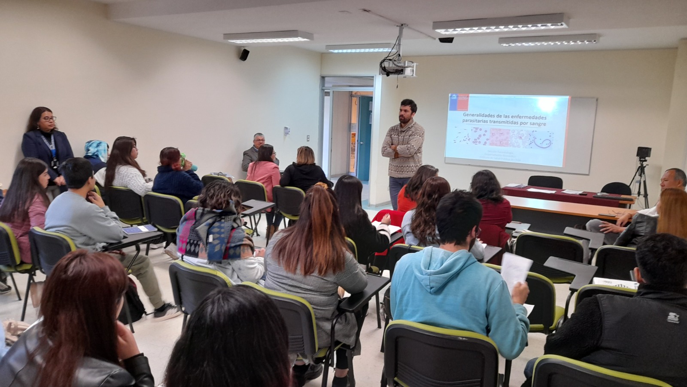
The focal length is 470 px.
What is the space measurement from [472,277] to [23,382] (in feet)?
4.65

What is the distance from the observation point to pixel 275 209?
17.9ft

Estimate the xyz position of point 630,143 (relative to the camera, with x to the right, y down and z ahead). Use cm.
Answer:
(443, -77, 721)

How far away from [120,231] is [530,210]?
4.31 m

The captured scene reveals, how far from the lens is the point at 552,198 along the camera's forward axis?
19.4 ft

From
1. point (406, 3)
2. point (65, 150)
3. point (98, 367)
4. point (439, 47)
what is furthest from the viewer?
point (439, 47)

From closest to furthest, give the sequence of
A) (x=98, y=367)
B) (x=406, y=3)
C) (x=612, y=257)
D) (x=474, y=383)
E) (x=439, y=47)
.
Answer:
(x=98, y=367) → (x=474, y=383) → (x=612, y=257) → (x=406, y=3) → (x=439, y=47)

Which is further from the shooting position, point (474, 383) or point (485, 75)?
point (485, 75)

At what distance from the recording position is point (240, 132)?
7.64 metres

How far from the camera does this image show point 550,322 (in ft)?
8.42

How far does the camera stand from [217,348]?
86cm

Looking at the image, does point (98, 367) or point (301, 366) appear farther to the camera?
point (301, 366)

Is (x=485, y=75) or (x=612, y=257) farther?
(x=485, y=75)

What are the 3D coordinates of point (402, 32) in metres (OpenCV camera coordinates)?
(0.68, -1.86, 5.39)

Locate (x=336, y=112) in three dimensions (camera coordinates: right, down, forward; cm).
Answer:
(-16, -178, 1033)

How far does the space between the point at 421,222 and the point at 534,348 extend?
1.23 meters

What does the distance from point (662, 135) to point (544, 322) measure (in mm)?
5947

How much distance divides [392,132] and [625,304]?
165 inches

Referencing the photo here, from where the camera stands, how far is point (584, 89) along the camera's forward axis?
7402 millimetres

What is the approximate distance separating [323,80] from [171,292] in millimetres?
6216

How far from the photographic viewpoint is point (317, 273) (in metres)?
2.25

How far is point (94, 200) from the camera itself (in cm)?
342

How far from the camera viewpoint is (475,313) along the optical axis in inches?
67.8
